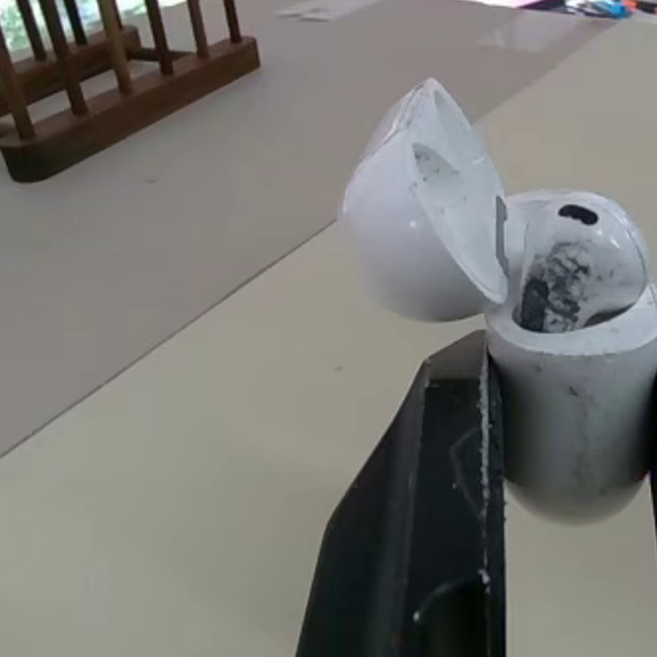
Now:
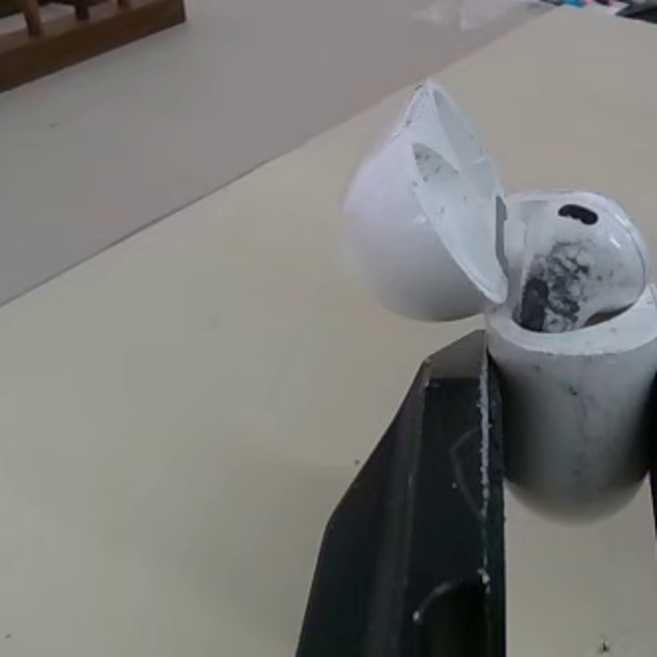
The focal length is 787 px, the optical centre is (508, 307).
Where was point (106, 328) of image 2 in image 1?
[238, 381]
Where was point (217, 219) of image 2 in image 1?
[325, 263]
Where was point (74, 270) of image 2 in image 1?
[197, 325]
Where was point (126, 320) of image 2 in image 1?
[255, 372]
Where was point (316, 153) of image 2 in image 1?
hidden
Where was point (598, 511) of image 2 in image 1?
on the gripper
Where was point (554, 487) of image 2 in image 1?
on the gripper
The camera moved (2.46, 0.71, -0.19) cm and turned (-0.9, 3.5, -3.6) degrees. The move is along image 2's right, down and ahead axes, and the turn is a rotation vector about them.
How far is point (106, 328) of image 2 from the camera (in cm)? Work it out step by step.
In image 1: (238, 381)
Lens distortion: small
With the camera's turn undone = (238, 381) rotated by (0.9, -3.5, 3.6) degrees = (180, 351)
Parallax in x = 180 - 106 = 74 px
Pixels from centre = 180 - 508 = -328 px
Depth = (focal length * move right - pixels from centre * move ahead) / parallax = (787 * 2.46 - (-328) * (-0.19)) / 74 = (1936.02 - 62.32) / 74 = 1873.7 / 74 = 25.3 cm
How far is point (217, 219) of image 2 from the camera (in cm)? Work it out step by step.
In image 1: (325, 263)
Lens distortion: small
With the camera's turn undone = (325, 263) rotated by (0.9, -3.5, 3.6) degrees = (277, 237)
Parallax in x = 277 - 217 = 60 px
Pixels from centre = 277 - 508 = -231 px
Depth = (focal length * move right - pixels from centre * move ahead) / parallax = (787 * 2.46 - (-231) * (-0.19)) / 60 = (1936.02 - 43.89) / 60 = 1892.13 / 60 = 31.5 cm
